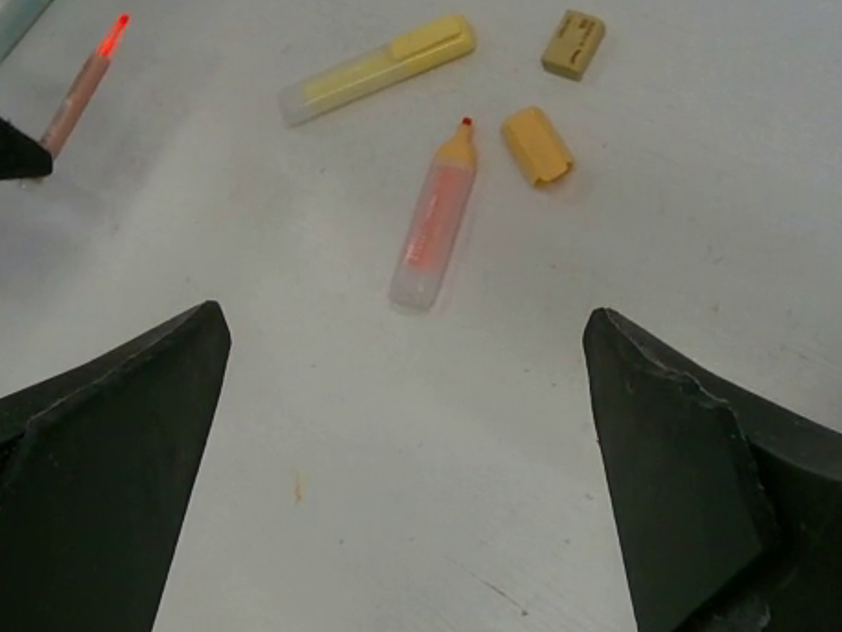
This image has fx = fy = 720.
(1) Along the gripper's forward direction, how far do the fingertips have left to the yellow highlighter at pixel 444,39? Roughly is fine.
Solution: 25 cm from the fingertips.
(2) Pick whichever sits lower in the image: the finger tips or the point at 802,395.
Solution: The point at 802,395 is lower in the image.
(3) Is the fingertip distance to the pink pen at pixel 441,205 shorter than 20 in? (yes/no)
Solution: Yes.
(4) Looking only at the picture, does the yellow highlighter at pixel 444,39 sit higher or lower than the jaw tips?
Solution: In the picture, the yellow highlighter at pixel 444,39 appears higher than the jaw tips.
